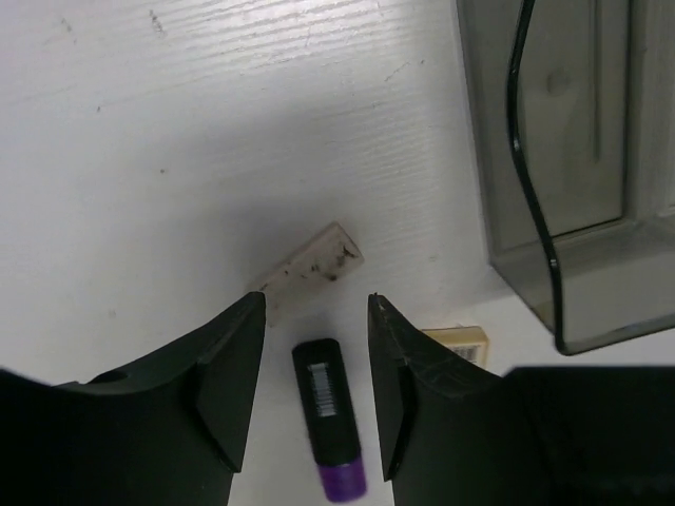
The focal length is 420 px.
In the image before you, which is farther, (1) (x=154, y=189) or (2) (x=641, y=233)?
(2) (x=641, y=233)

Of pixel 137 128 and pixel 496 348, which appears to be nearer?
pixel 137 128

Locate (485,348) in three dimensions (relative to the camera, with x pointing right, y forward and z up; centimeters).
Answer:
(7.9, 20.8, -4.6)

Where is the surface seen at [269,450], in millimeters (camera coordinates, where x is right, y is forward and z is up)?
(-35, 237, -111)

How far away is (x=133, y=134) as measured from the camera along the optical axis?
16.0 cm

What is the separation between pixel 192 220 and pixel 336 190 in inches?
2.48

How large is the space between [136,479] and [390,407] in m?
0.056

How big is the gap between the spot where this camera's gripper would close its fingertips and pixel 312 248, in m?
0.041

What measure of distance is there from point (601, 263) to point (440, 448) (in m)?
0.160

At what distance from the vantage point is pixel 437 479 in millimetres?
65

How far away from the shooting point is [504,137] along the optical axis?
0.562 ft

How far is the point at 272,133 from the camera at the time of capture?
0.165 metres

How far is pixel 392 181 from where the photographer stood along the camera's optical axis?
0.177m

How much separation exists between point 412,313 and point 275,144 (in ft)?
0.342

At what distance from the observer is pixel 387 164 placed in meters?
0.174

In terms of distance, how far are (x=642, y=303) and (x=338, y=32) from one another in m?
0.150

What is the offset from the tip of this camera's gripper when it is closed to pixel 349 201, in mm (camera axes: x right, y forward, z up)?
(14, 30, 41)

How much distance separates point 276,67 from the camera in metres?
0.155

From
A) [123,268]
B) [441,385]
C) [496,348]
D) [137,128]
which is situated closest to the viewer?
[441,385]

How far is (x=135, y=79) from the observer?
152 millimetres

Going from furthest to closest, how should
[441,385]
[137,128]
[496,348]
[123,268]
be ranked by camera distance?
[496,348] > [123,268] > [137,128] > [441,385]

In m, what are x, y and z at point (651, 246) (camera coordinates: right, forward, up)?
(0.142, 0.180, 0.005)

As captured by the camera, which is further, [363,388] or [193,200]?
[363,388]

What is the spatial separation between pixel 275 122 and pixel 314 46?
0.031 metres

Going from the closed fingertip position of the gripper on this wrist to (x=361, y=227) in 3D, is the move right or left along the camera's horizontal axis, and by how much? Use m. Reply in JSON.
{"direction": "right", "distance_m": 0.019}

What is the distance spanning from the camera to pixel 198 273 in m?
0.188

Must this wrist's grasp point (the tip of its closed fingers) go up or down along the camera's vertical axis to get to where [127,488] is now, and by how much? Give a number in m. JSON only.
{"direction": "down", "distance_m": 0.018}
